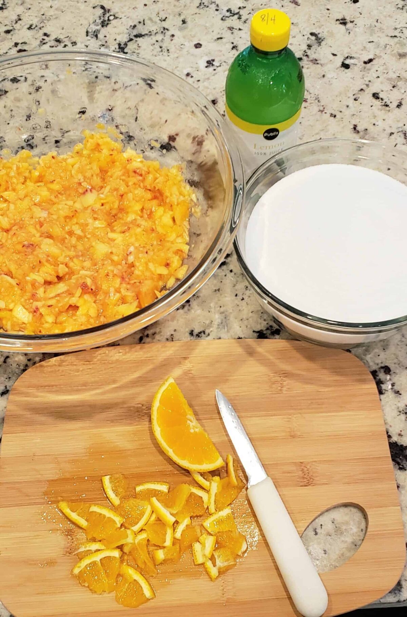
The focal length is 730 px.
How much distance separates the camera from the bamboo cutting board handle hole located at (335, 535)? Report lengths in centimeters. 56.9 cm
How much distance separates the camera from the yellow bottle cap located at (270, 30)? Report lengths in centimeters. 56.9 cm
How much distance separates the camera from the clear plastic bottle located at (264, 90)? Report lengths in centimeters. 59.4 cm
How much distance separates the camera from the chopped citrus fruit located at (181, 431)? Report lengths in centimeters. 58.3 cm
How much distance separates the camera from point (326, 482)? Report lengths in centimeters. 57.8 cm
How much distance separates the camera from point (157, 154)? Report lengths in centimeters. 73.0 cm
